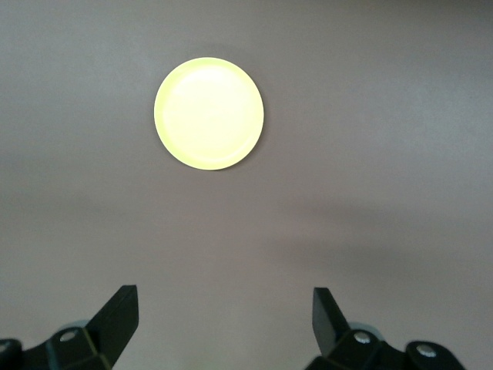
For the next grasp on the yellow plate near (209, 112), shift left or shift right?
Left
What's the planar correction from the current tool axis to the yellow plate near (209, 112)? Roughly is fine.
Left by 2 inches; up by 6 inches
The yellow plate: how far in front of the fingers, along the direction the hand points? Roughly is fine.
About 15 inches
